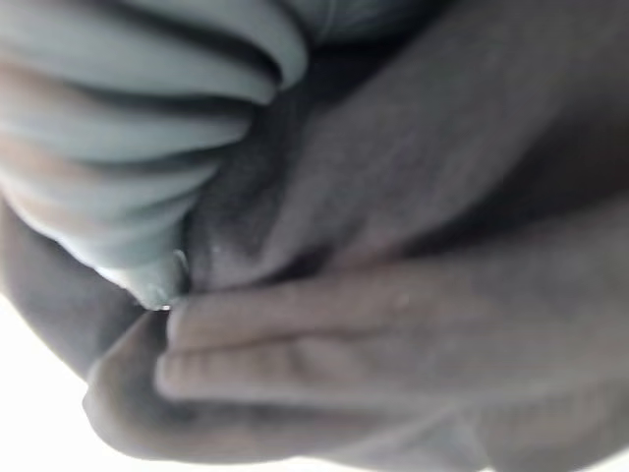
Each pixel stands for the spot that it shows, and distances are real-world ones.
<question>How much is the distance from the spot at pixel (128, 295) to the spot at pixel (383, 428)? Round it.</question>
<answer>0.07 m</answer>
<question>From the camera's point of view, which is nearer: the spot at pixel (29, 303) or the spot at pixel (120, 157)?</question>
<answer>The spot at pixel (120, 157)</answer>
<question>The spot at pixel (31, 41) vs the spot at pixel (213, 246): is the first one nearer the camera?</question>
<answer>Yep</answer>
